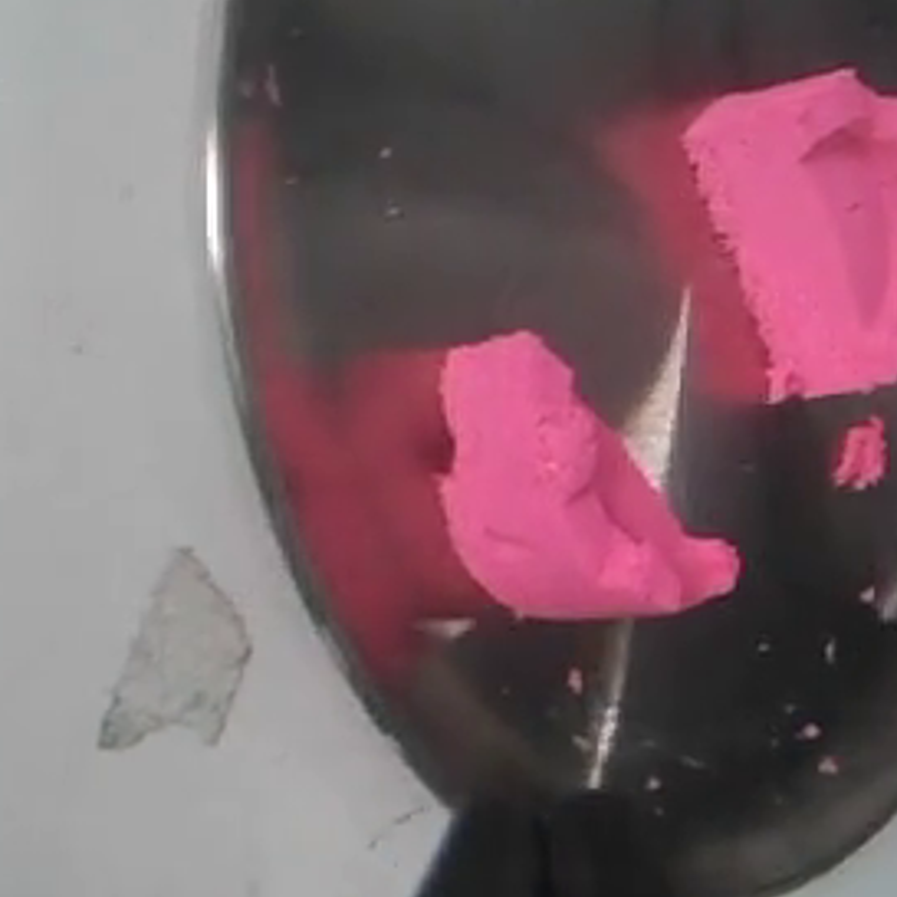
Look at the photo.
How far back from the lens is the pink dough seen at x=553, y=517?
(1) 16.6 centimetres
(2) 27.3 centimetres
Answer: (2) 27.3 centimetres
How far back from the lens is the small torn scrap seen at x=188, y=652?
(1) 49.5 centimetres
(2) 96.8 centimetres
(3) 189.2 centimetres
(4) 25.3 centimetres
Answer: (4) 25.3 centimetres
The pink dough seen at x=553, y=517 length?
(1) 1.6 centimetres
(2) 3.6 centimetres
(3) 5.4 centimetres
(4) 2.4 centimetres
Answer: (3) 5.4 centimetres
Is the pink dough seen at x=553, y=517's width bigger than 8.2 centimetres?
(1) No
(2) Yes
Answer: (1) No
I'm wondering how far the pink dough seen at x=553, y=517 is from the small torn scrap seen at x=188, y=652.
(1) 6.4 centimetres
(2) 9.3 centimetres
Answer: (1) 6.4 centimetres
